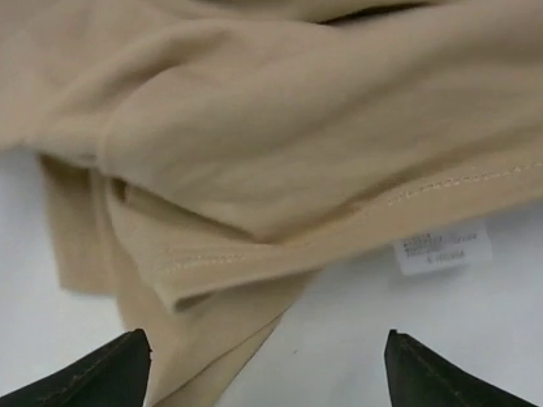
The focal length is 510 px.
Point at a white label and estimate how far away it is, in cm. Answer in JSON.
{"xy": [459, 244], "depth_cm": 20.6}
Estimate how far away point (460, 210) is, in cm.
17.3
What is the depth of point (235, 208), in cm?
19.4
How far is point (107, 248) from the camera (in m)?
0.235
